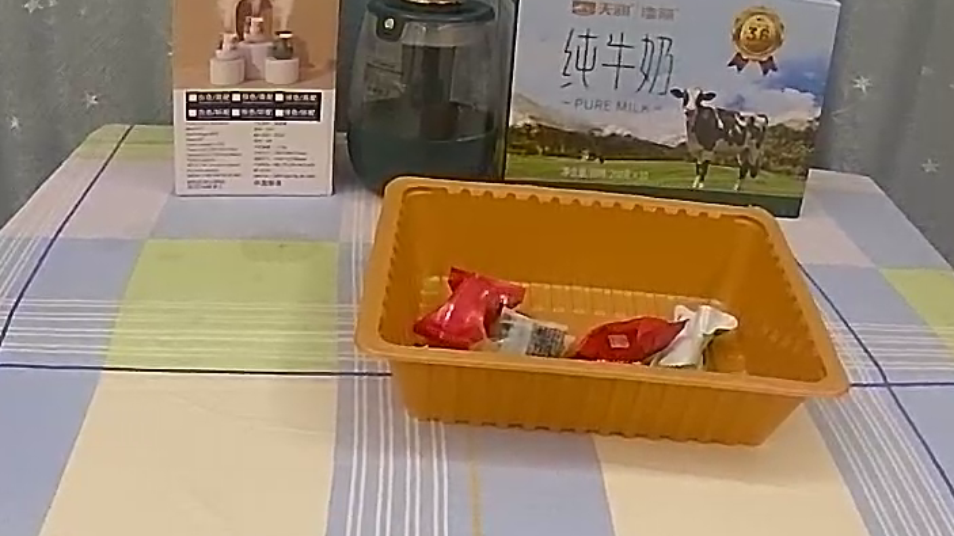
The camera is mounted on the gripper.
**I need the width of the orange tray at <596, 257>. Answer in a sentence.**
My estimate is 276 mm.

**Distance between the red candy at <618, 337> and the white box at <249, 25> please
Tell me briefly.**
389 mm or so.

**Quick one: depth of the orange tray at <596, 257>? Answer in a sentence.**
That's 705 mm.

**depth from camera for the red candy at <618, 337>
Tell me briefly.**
624 mm.

